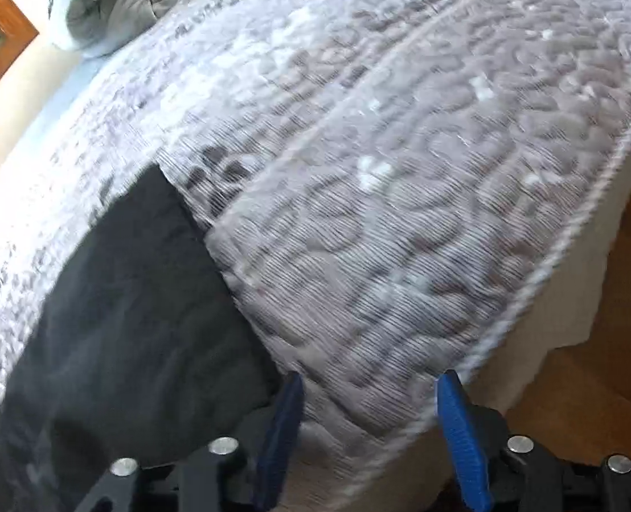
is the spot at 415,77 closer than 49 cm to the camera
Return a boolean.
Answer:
True
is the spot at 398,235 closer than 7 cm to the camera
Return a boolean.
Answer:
False
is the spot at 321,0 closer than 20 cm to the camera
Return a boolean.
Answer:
False
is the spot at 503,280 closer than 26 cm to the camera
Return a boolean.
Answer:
True
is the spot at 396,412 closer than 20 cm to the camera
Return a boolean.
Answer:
True
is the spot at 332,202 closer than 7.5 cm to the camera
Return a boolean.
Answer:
False
